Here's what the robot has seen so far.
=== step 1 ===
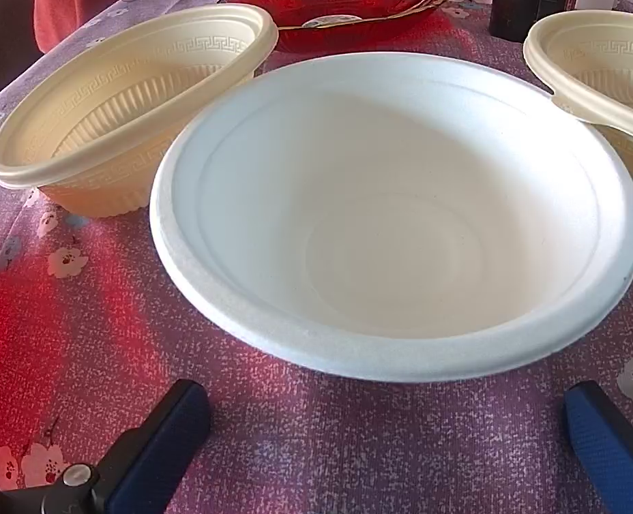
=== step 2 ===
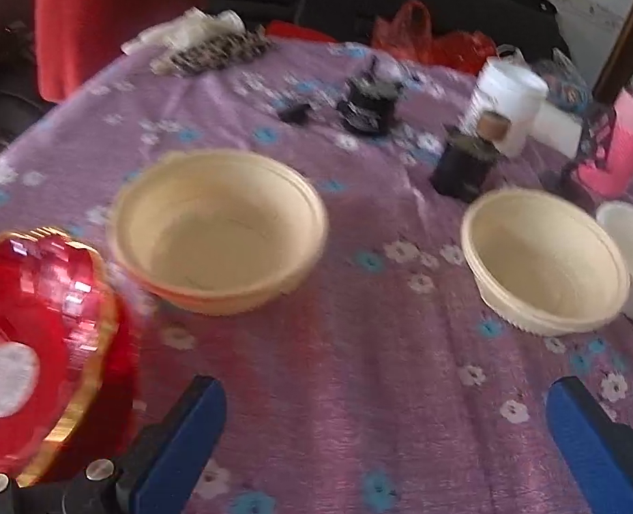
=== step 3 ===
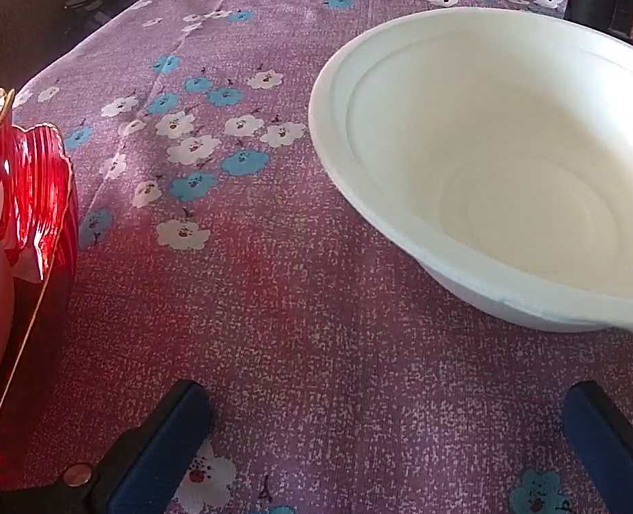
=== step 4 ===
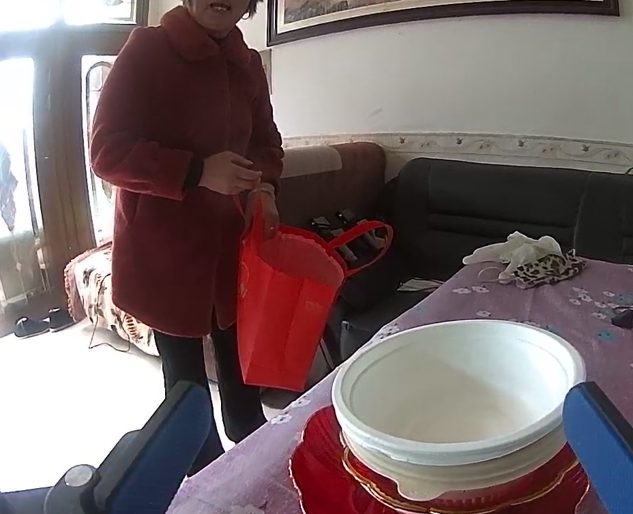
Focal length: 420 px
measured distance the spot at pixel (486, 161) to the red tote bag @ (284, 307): 1349 mm.
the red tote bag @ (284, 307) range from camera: 878 mm.
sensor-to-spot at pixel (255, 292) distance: 899 mm.
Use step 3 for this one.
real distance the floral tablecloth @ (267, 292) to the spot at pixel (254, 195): 47 mm.
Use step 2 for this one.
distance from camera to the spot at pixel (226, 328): 263 mm.
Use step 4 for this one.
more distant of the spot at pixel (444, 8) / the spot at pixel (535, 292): The spot at pixel (444, 8).
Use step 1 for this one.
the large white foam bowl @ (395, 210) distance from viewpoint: 135 mm.
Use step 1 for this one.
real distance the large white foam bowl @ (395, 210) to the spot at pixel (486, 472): 85 mm.
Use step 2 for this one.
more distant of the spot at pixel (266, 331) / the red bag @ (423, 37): The red bag @ (423, 37).
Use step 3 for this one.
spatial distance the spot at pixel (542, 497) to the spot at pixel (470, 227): 93 mm.
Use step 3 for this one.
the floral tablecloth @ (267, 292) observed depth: 137 mm.
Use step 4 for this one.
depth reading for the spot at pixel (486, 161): 1779 mm.
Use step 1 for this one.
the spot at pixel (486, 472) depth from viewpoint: 86 mm.
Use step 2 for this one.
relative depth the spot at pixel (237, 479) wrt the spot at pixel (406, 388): -52 mm.
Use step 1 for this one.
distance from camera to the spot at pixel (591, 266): 74 mm.
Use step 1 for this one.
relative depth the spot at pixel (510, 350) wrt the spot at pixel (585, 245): -26 mm.
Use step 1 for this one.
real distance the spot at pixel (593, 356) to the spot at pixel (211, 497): 111 mm.
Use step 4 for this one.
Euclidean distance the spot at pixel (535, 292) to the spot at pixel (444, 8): 1659 mm.
